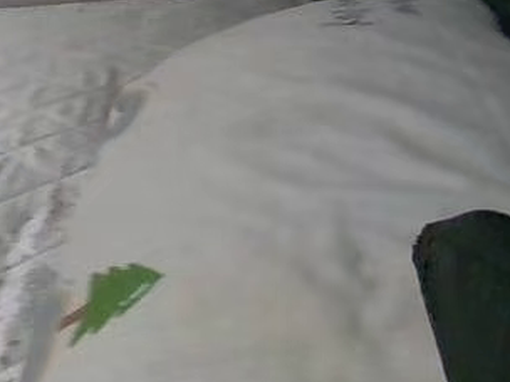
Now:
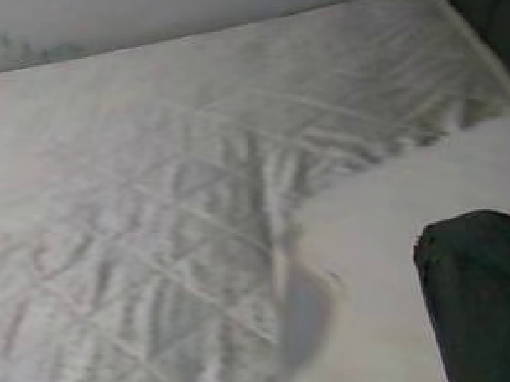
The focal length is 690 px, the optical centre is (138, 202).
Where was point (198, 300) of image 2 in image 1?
[36, 172]
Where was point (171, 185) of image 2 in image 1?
[30, 97]
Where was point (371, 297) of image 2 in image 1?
[179, 86]
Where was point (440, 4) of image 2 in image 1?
out of view
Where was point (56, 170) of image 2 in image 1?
out of view
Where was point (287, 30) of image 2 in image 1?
[162, 5]
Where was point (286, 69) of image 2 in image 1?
[155, 28]
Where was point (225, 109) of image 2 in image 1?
[93, 51]
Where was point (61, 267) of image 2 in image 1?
out of view
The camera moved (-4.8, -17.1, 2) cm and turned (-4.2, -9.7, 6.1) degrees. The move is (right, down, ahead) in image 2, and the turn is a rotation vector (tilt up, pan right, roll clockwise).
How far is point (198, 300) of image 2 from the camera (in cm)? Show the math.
Same point in image 1: (36, 172)
Lens distortion: small
With the camera's turn undone = (36, 172) rotated by (4.2, 9.7, -6.1) degrees = (148, 126)
Disparity in y = 126 - 300 = -174 px
Pixels from centre = 126 - 202 = -76 px
Depth = (focal length * move down - pixels from centre * move ahead) / disparity = (690 * (-17.1) - (-76) * 2) / (-174) = (-11799 - (-152)) / (-174) = -11647 / (-174) = 66.9 cm
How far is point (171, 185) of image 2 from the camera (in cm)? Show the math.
Same point in image 1: (30, 97)
Lens distortion: small
With the camera's turn undone = (30, 97) rotated by (4.2, 9.7, -6.1) degrees = (134, 52)
Disparity in y = 52 - 185 = -133 px
Pixels from centre = 52 - 202 = -150 px
Depth = (focal length * move down - pixels from centre * move ahead) / disparity = (690 * (-17.1) - (-150) * 2) / (-133) = (-11799 - (-300)) / (-133) = -11499 / (-133) = 86.5 cm
